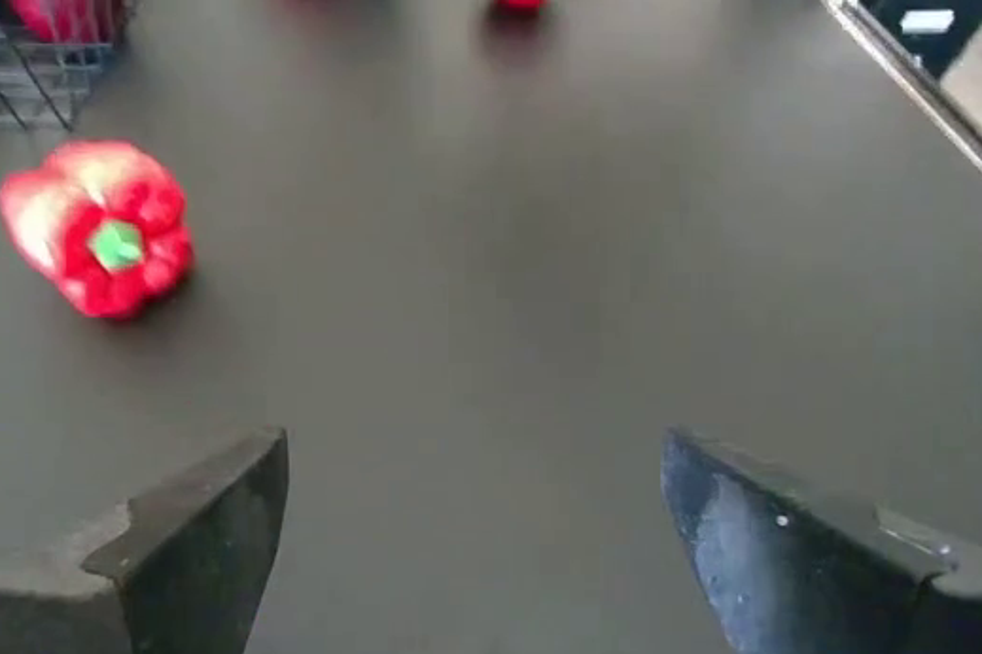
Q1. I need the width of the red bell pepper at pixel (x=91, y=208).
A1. 64 mm

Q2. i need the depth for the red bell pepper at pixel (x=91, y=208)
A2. 238 mm

